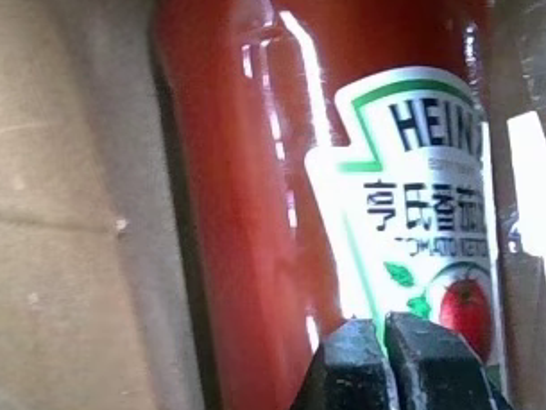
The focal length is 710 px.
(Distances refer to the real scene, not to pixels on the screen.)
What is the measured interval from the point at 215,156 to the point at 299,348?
0.031 metres

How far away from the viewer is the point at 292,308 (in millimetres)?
103

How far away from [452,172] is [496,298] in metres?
0.021

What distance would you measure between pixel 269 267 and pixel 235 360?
0.049 ft

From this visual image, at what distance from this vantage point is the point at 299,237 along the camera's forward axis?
0.104 m

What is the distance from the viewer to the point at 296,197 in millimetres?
104

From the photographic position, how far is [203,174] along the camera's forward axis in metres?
0.109

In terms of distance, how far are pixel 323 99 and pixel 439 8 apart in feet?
0.074

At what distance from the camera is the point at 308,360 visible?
3.96 inches

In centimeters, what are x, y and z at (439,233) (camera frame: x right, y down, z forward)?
(2.4, 0.4, 10.2)

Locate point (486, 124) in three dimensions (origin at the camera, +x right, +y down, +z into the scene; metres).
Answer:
(0.035, -0.013, 0.118)

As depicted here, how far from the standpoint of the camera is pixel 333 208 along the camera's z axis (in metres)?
0.102

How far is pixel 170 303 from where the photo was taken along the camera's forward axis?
0.356ft

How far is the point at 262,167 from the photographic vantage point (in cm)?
10.6

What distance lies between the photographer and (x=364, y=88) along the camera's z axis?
0.338 ft

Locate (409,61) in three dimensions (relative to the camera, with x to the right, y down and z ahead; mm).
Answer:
(20, -20, 104)
